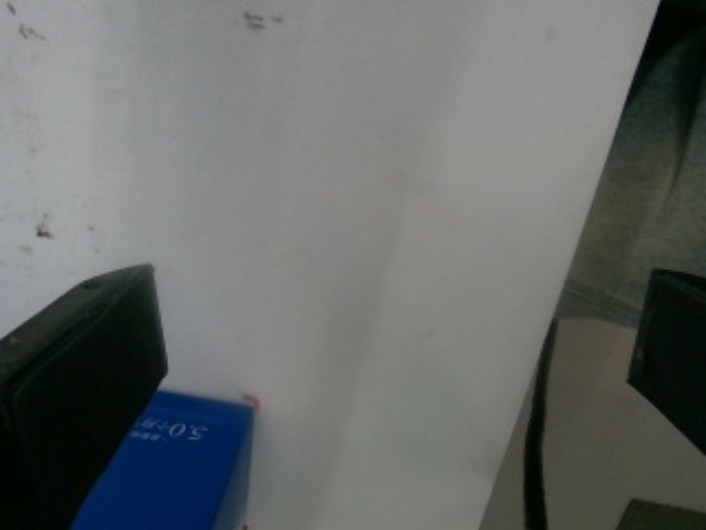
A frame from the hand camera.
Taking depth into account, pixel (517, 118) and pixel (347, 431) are 18.3 centimeters apart.
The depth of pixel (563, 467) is 104.8 centimeters.
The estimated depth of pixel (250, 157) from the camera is 21.8 centimeters.
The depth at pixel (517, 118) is 21.0 centimeters.
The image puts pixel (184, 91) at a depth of 20.9 centimeters.
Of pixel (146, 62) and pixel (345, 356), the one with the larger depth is pixel (345, 356).
